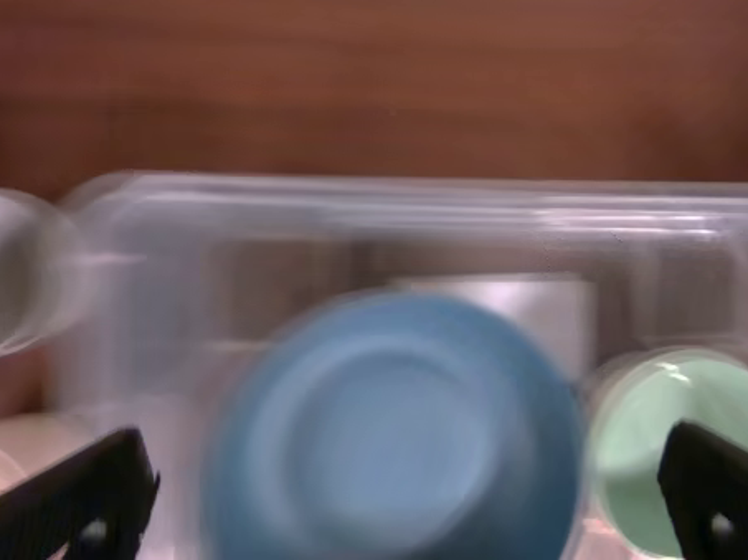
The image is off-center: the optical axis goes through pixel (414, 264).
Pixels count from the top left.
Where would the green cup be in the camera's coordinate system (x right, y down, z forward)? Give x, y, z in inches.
[6.8, 3.1, 13.5]
